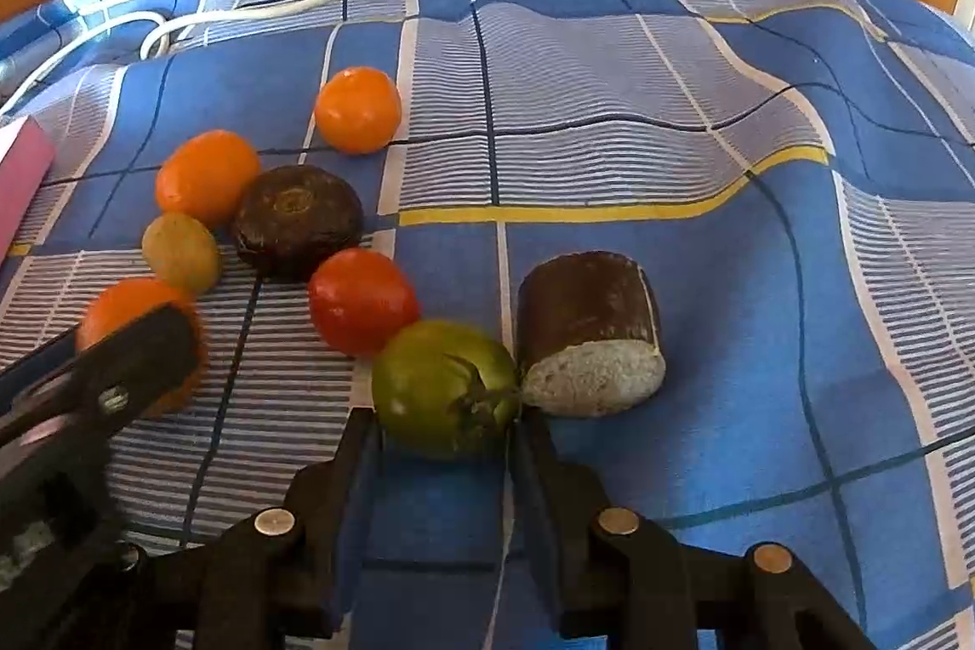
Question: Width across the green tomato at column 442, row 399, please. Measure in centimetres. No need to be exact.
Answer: about 3 centimetres

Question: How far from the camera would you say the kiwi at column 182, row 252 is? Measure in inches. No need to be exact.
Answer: about 6 inches

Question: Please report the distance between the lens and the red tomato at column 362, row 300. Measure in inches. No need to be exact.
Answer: about 5 inches

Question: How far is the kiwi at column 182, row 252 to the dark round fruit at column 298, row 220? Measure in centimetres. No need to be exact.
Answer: about 4 centimetres

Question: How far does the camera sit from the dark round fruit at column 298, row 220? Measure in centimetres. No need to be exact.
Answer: about 16 centimetres

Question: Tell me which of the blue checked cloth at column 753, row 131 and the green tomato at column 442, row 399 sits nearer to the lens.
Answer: the green tomato

